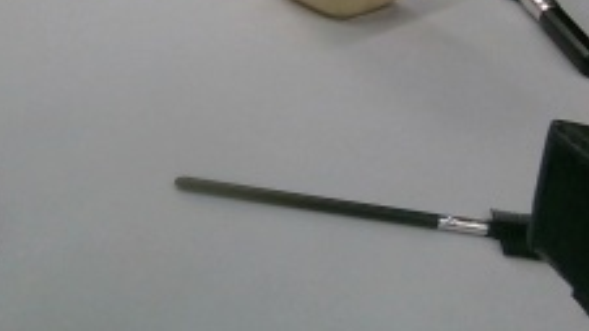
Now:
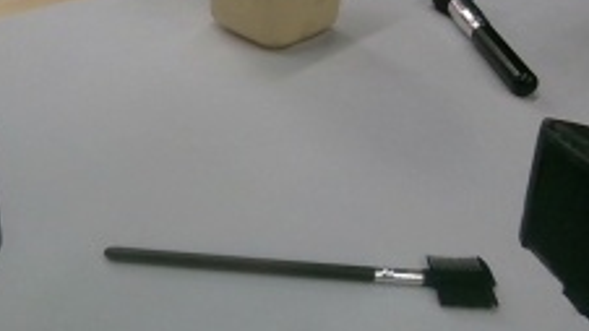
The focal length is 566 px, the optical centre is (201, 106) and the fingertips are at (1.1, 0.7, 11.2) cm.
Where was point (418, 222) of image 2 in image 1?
[480, 178]
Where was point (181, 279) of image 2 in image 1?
[248, 211]
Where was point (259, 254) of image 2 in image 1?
[323, 195]
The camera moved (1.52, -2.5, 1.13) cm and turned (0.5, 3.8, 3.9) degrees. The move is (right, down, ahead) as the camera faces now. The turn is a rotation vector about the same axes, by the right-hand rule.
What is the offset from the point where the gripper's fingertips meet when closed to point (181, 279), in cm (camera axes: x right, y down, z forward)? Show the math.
In image 1: (248, 211)
Lens distortion: small
With the camera's turn undone = (248, 211) rotated by (-0.5, -3.8, -3.9) degrees = (218, 214)
Disparity in y = 214 - 279 = -65 px
Pixels from centre = 214 - 106 = 108 px
Depth = (focal length * move down - pixels from centre * move ahead) / disparity = (566 * (-2.5) - 108 * 1.13) / (-65) = (-1415 - 122.04) / (-65) = -1537.04 / (-65) = 23.6 cm
Right of the camera = (x - centre x) * depth / focal length = (181 - 201) * 23.6 / 566 = -0.8 cm
Down from the camera = (y - centre y) * depth / focal length = (279 - 106) * 23.6 / 566 = 7.2 cm
From the fingertips = (right, down, depth) - fingertips = (-0.8, 7.2, 23.6) - (1.1, 0.7, 11.2) = (-1.9, 6.5, 12.4) cm
Between the fingers? no
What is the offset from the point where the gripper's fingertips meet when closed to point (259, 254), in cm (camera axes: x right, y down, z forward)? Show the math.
In image 1: (323, 195)
Lens distortion: small
With the camera's turn undone = (323, 195) rotated by (-0.5, -3.8, -3.9) degrees = (290, 192)
Disparity in y = 192 - 254 = -62 px
Pixels from centre = 192 - 106 = 86 px
Depth = (focal length * move down - pixels from centre * move ahead) / disparity = (566 * (-2.5) - 86 * 1.13) / (-62) = (-1415 - 97.18) / (-62) = -1512.18 / (-62) = 24.4 cm
Right of the camera = (x - centre x) * depth / focal length = (259 - 201) * 24.4 / 566 = 2.5 cm
Down from the camera = (y - centre y) * depth / focal length = (254 - 106) * 24.4 / 566 = 6.4 cm
From the fingertips = (right, down, depth) - fingertips = (2.5, 6.4, 24.4) - (1.1, 0.7, 11.2) = (1.4, 5.7, 13.2) cm
Between the fingers? no
